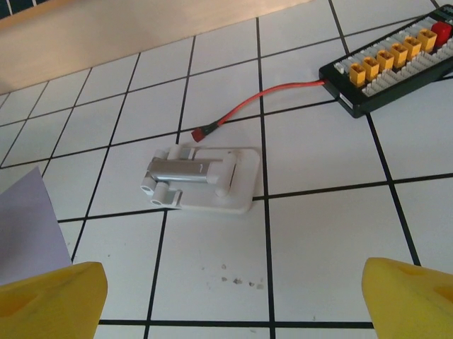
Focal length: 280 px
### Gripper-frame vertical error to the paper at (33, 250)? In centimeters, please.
down: 14.0 centimeters

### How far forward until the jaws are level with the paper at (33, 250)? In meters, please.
roughly 0.165 meters

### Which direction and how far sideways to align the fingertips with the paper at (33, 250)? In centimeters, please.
left: 21.5 centimeters

